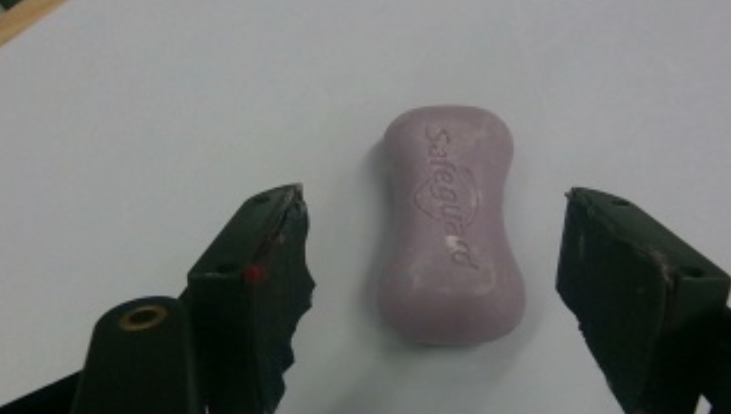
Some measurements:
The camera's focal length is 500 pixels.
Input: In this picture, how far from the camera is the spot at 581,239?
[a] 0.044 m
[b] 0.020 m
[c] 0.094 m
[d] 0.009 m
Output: [c]
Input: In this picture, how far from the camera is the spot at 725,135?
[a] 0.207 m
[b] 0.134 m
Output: [a]
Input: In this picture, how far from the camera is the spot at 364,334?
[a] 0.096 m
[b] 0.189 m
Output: [b]
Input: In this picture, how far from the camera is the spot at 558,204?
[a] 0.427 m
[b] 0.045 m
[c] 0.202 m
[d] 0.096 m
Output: [c]
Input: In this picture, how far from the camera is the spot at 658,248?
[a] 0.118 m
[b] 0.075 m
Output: [b]
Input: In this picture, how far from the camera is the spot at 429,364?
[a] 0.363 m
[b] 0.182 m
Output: [b]
